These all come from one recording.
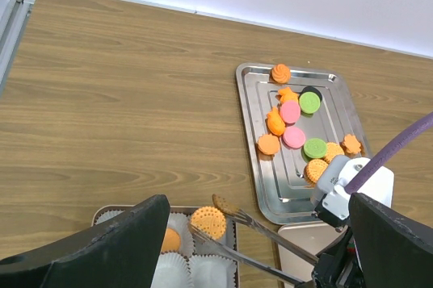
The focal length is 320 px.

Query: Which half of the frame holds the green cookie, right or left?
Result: right
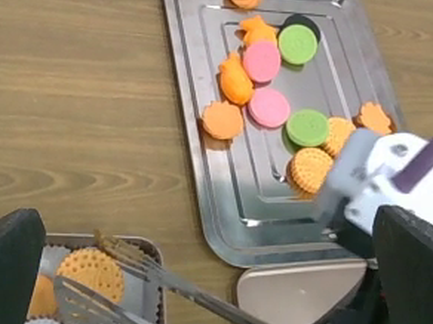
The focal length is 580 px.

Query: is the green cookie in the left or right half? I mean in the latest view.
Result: right
